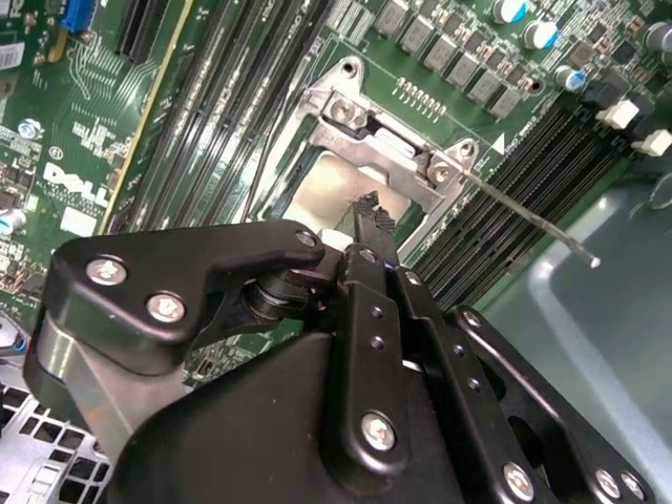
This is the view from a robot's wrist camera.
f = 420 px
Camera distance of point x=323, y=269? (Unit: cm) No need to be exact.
12
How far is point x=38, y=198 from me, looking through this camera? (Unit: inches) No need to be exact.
7
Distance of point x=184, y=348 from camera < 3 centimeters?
No.
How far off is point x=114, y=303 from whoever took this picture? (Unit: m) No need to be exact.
0.07
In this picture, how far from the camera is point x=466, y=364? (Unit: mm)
93
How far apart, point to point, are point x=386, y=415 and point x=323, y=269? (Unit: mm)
57
